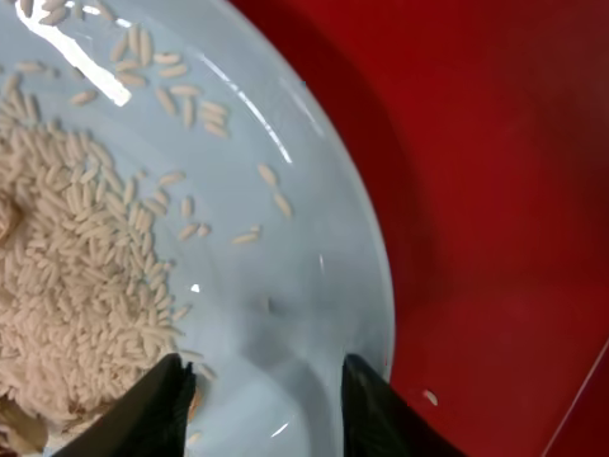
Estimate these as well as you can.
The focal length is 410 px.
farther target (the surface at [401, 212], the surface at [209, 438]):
The surface at [209, 438]
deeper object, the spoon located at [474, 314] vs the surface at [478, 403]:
Can't see any spoon
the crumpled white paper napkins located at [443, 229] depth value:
No crumpled white paper napkins visible
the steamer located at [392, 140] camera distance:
No steamer in view
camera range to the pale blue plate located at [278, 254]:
102 millimetres
